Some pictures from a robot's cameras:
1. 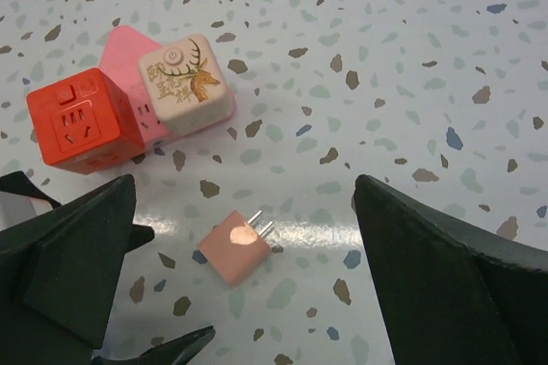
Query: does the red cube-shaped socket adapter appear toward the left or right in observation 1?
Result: left
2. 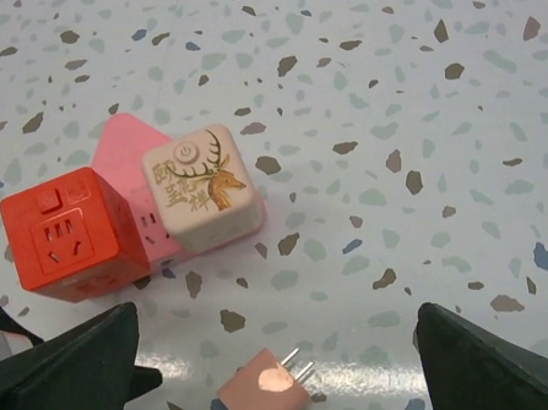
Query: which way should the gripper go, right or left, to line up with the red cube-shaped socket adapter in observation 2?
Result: left
